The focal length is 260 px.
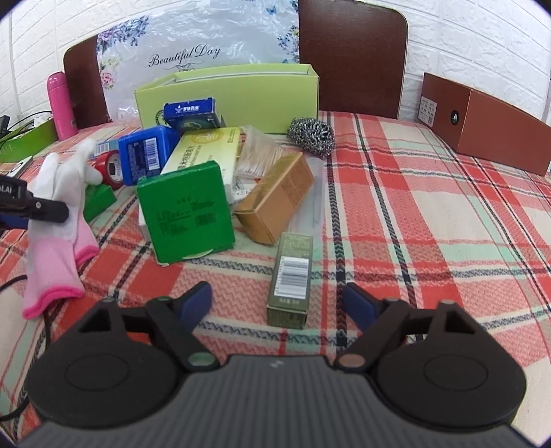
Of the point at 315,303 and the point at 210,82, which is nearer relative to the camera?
the point at 315,303

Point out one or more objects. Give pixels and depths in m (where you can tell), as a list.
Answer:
- tan box [276, 200]: 0.192 m
- pink bottle [62, 107]
- open light-green box [241, 93]: 0.316 m
- gloves [53, 232]
- steel scourer [312, 136]: 0.297 m
- olive carton [291, 276]: 0.145 m

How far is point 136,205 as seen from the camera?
232 millimetres

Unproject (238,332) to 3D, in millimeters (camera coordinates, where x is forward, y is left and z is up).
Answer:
(138, 22, -62)

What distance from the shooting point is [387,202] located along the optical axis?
0.239m

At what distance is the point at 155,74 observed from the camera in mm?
448

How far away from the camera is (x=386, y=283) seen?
0.164 m

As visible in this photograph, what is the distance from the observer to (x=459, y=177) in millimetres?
277

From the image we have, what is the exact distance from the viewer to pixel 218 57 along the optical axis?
0.422 m

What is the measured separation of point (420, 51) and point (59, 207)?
0.620 meters

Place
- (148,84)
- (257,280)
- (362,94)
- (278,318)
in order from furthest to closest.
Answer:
(362,94) → (148,84) → (257,280) → (278,318)

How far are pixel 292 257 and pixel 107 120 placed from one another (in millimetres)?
657

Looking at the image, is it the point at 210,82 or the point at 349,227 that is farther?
the point at 210,82

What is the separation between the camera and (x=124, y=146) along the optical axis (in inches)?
8.57

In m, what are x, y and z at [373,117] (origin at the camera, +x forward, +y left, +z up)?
(0.419, -0.177, 0.196)

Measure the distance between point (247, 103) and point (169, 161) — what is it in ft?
0.540

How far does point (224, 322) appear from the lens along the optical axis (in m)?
0.142

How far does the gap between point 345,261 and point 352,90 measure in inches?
15.71
